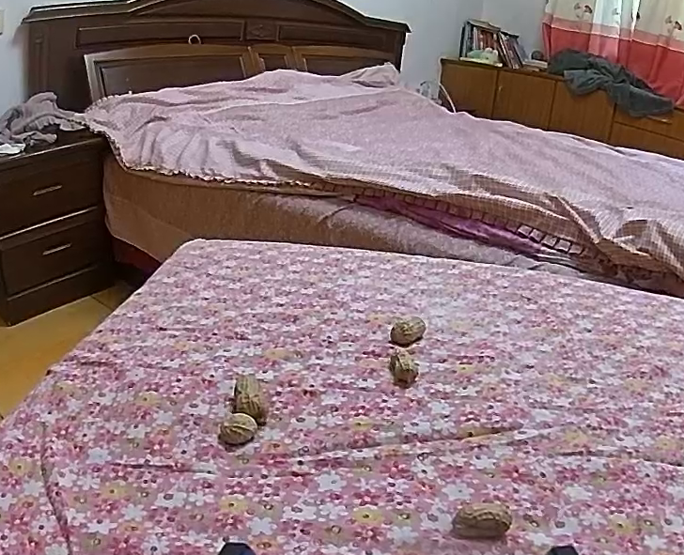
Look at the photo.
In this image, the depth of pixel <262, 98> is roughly 2.067 m.
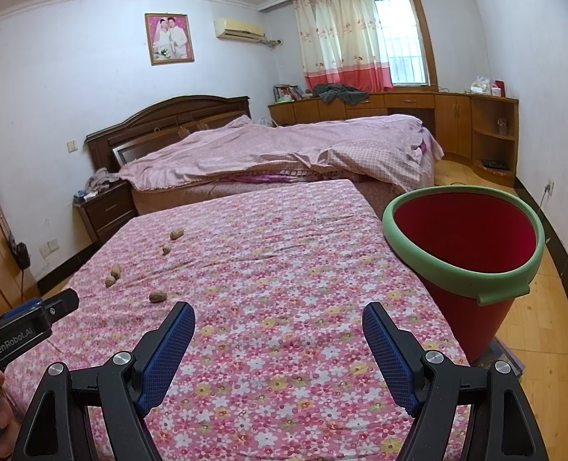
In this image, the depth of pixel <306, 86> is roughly 3.387 m.
